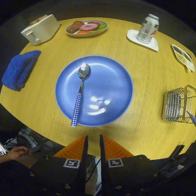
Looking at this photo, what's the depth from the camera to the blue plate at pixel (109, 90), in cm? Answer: 24.1 cm
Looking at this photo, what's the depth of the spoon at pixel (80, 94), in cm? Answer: 23.4 cm
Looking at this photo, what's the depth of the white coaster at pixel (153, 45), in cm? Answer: 26.0 cm
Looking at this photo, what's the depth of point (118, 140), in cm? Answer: 21.8 cm
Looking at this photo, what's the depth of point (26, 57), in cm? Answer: 23.7 cm
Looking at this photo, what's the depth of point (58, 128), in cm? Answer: 24.0 cm
